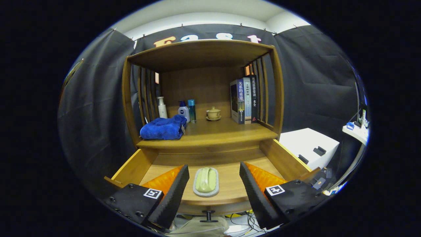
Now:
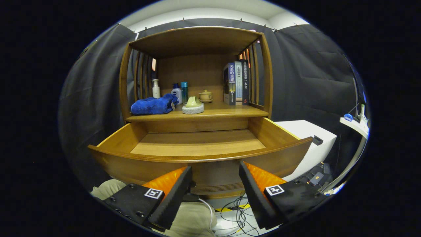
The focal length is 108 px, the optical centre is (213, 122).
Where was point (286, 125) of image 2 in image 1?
[292, 137]
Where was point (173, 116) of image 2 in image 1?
[185, 143]
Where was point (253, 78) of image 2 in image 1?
[262, 94]
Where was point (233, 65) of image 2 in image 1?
[241, 82]
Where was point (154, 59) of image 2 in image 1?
[156, 73]
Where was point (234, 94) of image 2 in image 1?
[243, 113]
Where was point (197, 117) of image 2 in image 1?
[209, 144]
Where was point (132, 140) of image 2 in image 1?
[144, 165]
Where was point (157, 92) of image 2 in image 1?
[163, 111]
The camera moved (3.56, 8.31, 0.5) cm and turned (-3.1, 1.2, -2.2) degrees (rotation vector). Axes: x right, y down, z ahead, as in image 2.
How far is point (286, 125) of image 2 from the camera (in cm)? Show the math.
Same point in image 1: (292, 137)
Lens distortion: too large to triangulate
Depth by eye ≈ 62.3 cm
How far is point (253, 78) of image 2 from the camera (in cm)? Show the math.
Same point in image 1: (262, 94)
Lens distortion: too large to triangulate
Depth by eye ≈ 43.8 cm
